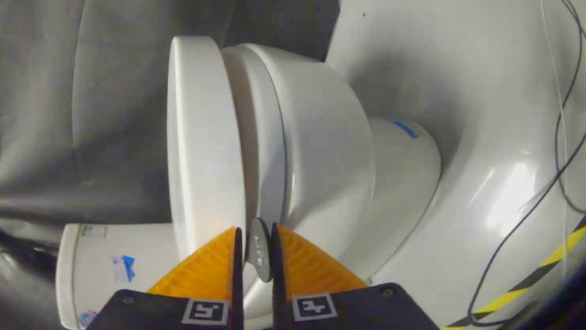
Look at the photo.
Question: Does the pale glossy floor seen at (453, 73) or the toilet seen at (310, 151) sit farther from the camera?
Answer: The pale glossy floor

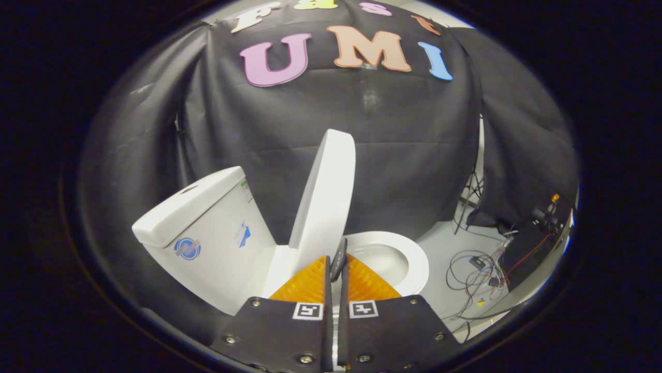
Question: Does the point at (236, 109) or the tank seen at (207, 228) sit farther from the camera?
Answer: The point at (236, 109)

